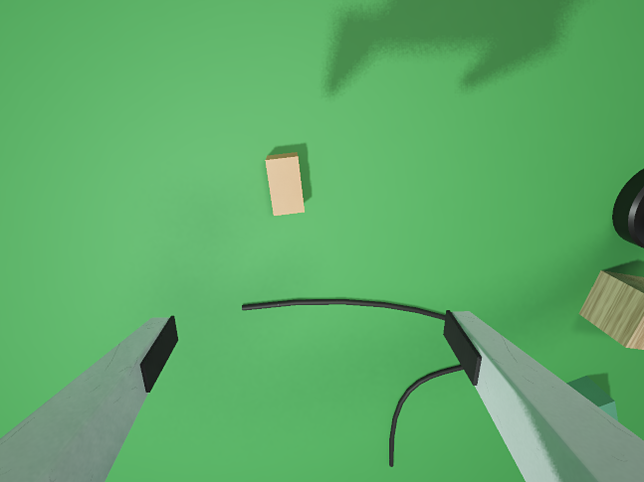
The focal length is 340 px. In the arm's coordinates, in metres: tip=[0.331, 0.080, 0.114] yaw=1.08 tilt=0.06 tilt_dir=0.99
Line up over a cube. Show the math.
Cube: at (629, 310)
Where the gripper would land: (294, 185)
Gap right in the picture ≈ 0.326 m
Gap up in the picture ≈ -0.137 m
Picture right, in the arm's axes = (cos(yaw), sin(yaw)) = (cos(1.08), sin(1.08)) = (0.471, 0.882)
Picture up, in the arm's axes = (-sin(yaw), cos(yaw)) = (-0.882, 0.471)
Move = gap right × picture right + gap up × picture up = 0.326 × (0.471, 0.882) + (-0.137) × (-0.882, 0.471) = (0.274, 0.223) m
Goal = tip + move = (0.331, 0.080) + (0.274, 0.223) = (0.605, 0.303) m
Length of the move = √(0.274² + 0.223²) = 0.353 m
Lined up before moving (within 0.02 m)? 0.353 ≥ 0.02, so no
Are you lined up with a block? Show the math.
Block: at (285, 183)
Where the gripper would land: (294, 185)
Gap right in the picture ≈ -0.008 m
Gap up in the picture ≈ 0.002 m
Picture right, in the arm's axes = (cos(yaw), sin(yaw)) = (cos(1.08), sin(1.08)) = (0.471, 0.882)
Picture up, in the arm's axes = (-sin(yaw), cos(yaw)) = (-0.882, 0.471)
Move = gap right × picture right + gap up × picture up = -0.008 × (0.471, 0.882) + 0.002 × (-0.882, 0.471) = (-0.006, -0.006) m
Goal = tip + move = (0.331, 0.080) + (-0.006, -0.006) = (0.325, 0.074) m
Length of the move = √((-0.006)² + (-0.006)²) = 0.008 m
Lined up (within 0.02 m)? 0.008 < 0.02, so yes
